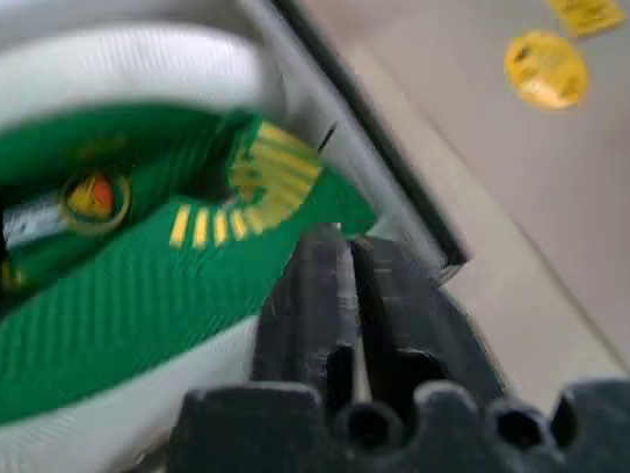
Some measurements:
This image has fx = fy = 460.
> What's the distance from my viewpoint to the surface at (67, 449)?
110 mm
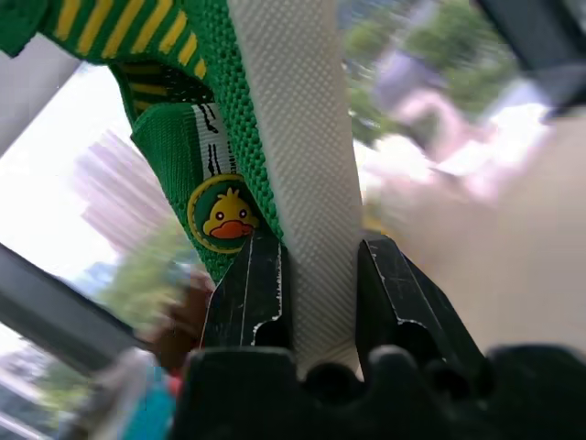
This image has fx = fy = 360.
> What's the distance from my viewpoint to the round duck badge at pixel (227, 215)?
100 mm
